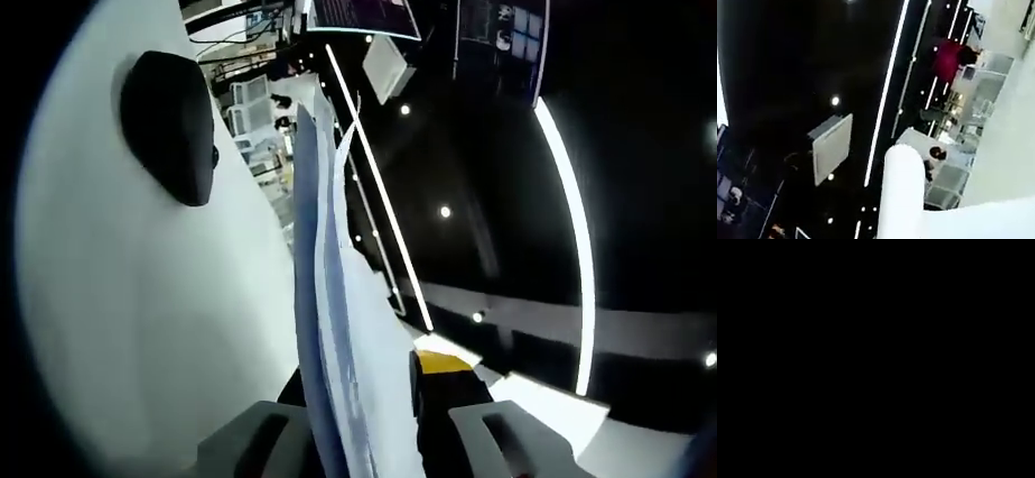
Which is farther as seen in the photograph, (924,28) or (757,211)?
(924,28)

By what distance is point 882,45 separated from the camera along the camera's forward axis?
4193 mm

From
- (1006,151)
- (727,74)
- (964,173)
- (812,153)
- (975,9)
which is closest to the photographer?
(1006,151)

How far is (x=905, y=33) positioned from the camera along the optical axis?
4876 mm

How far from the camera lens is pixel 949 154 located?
3191 mm

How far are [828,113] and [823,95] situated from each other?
356 millimetres

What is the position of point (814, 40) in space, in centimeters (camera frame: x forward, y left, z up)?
(291.5, 79.6, 104.1)

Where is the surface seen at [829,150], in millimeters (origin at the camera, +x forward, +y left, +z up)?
(3619, 720, -461)

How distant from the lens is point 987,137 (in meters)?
0.774

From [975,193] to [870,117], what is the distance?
441.4 cm

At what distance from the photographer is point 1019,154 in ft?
0.947

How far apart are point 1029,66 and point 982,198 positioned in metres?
0.332

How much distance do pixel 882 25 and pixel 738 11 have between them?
101.75 inches

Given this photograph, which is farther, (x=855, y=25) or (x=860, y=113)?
(x=860, y=113)

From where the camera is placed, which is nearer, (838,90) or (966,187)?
(966,187)

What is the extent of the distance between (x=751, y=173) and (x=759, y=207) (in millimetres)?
120

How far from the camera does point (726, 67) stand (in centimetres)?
201.4

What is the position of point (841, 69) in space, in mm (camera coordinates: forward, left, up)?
(3589, 523, 770)

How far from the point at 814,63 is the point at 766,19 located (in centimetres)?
102.8

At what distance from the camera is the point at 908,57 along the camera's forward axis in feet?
17.952

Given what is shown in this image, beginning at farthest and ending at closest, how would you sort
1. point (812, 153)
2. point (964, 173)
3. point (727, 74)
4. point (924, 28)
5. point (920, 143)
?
point (920, 143) → point (924, 28) → point (812, 153) → point (964, 173) → point (727, 74)

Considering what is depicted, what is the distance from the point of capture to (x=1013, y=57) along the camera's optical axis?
659 millimetres

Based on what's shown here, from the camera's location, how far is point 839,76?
361.7 centimetres
